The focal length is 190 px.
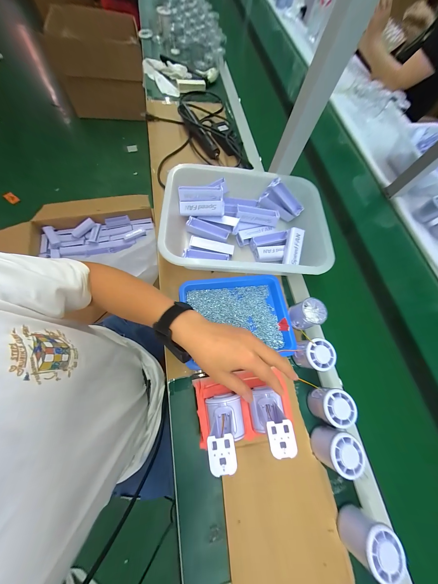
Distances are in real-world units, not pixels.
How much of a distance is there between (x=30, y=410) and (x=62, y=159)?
2.122 metres

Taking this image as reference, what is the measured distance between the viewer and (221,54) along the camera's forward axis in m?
0.749

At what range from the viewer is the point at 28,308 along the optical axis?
0.228 meters

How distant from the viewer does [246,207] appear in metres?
0.455

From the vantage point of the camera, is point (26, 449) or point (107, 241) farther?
point (107, 241)

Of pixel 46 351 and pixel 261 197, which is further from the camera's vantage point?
pixel 261 197

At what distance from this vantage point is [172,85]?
27.65 inches

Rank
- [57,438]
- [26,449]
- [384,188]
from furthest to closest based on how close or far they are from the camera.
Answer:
[384,188] → [57,438] → [26,449]

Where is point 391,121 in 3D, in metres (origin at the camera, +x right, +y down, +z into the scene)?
(0.662, -0.656, 0.738)

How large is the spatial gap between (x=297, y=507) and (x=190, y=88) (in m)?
1.161

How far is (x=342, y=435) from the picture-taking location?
0.305m

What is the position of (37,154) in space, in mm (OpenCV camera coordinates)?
(-1402, -1061, 1487)

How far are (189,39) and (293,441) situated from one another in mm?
1267

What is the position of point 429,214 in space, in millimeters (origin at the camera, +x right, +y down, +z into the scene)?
(609, -224, 555)

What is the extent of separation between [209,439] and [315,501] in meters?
0.273

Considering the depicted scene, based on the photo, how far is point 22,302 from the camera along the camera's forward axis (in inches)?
8.76

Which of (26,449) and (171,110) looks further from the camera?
(171,110)

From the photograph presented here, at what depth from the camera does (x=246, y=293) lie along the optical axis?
43.3 centimetres

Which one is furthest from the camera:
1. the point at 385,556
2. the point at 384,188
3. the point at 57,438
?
the point at 384,188

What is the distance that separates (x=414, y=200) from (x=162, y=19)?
110.0 centimetres

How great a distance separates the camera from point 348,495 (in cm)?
32.0

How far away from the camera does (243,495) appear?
0.993 feet

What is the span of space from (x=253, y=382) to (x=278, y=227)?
15.13 inches
